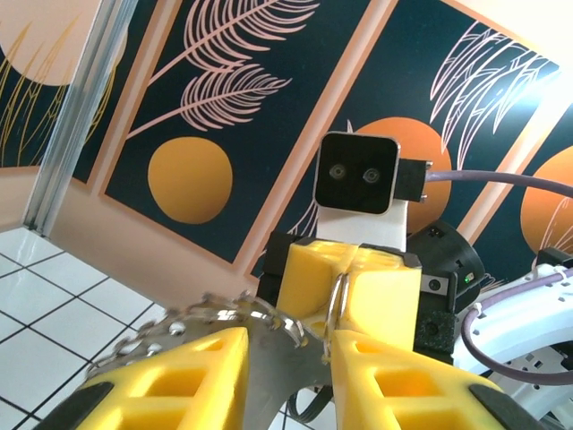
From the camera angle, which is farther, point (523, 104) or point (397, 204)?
point (523, 104)

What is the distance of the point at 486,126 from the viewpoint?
2.092 ft

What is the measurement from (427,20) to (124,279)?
0.782m

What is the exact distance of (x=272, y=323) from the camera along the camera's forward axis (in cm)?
10.9

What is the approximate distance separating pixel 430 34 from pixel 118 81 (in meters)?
0.591

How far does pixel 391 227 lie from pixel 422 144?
0.520 metres

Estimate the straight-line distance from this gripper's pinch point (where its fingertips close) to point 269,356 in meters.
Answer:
0.021

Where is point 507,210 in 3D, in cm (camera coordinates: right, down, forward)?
(42.0, -1.3, 66.4)

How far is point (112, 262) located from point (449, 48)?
0.790m

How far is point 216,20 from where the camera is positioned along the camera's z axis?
2.134ft

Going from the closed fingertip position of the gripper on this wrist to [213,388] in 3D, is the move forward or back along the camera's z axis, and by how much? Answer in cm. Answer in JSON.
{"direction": "back", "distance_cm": 3.1}

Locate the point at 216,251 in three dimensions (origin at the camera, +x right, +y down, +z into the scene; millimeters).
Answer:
(-144, 72, 744)

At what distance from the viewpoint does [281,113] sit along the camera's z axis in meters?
0.673

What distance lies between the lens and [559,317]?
0.311 meters

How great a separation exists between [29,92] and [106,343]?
436 mm

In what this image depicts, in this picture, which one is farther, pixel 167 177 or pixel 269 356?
pixel 167 177

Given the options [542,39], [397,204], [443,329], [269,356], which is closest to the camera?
[269,356]

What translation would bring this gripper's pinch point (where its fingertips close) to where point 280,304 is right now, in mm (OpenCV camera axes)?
(-3, -2, 36)

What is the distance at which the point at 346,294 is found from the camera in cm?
10.5

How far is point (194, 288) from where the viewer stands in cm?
75.0

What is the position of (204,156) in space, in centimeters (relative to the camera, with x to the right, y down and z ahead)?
(-16.0, -12.1, 70.6)

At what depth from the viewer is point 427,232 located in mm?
268

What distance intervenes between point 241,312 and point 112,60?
28.80 inches

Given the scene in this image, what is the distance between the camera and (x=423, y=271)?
0.625 ft

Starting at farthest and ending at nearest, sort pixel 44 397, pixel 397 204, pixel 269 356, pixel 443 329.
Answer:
pixel 44 397, pixel 397 204, pixel 443 329, pixel 269 356

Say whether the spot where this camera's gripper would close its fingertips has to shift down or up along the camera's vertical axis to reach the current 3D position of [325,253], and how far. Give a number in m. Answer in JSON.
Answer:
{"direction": "up", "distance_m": 0.021}

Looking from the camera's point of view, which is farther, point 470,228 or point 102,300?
point 470,228
